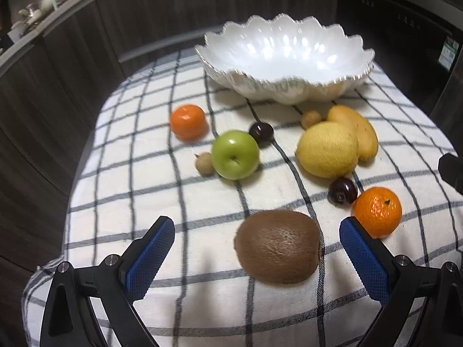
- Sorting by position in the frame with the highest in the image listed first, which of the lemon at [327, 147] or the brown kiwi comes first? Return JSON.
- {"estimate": "the lemon"}
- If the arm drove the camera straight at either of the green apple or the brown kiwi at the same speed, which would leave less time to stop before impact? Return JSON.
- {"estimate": "the brown kiwi"}
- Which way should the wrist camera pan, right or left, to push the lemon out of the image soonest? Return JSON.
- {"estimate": "left"}
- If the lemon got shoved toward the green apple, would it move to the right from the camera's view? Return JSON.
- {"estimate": "no"}
